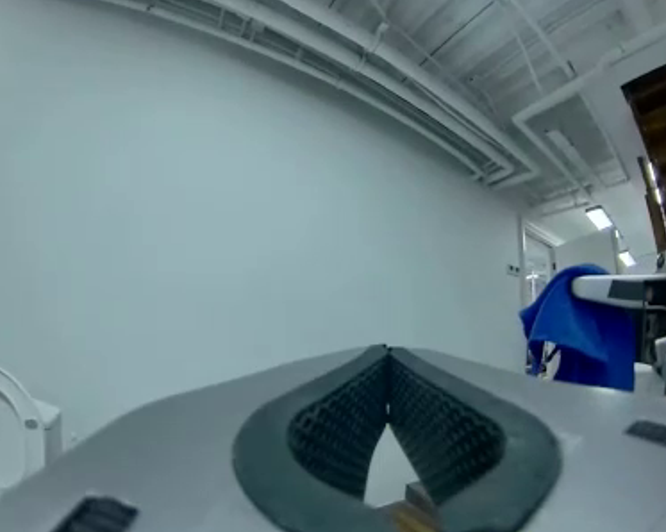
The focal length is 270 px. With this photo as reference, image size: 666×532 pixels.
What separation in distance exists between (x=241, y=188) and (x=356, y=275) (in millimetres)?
727

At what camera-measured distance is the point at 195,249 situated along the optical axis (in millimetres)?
1147

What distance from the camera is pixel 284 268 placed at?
51.23 inches

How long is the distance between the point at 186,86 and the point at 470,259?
6.987 ft

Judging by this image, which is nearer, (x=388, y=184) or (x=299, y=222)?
(x=299, y=222)

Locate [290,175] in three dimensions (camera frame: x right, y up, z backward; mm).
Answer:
(-231, 457, -1348)

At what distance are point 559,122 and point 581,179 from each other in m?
0.72

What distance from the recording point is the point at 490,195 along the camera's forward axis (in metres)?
2.09

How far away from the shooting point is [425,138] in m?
1.81

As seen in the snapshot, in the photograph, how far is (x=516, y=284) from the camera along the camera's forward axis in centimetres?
212.7

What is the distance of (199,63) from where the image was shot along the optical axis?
3.817ft

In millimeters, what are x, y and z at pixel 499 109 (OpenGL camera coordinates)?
(1256, 1184, -1586)

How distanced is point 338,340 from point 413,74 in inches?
57.77

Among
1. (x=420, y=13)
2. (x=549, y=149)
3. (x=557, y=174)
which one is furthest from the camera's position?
(x=557, y=174)

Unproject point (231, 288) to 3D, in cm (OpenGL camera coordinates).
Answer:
(-44.7, -10.4, -119.8)

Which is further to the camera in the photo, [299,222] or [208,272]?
[299,222]

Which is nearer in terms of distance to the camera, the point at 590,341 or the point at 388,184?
the point at 590,341

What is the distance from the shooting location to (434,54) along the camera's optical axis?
131.3 centimetres

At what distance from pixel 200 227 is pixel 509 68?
205.3 centimetres

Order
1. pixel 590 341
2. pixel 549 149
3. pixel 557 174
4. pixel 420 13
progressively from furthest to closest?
pixel 557 174
pixel 549 149
pixel 420 13
pixel 590 341

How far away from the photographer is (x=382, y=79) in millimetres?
1262

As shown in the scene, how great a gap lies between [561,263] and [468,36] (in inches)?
107.81

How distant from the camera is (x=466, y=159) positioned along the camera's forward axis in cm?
179.9
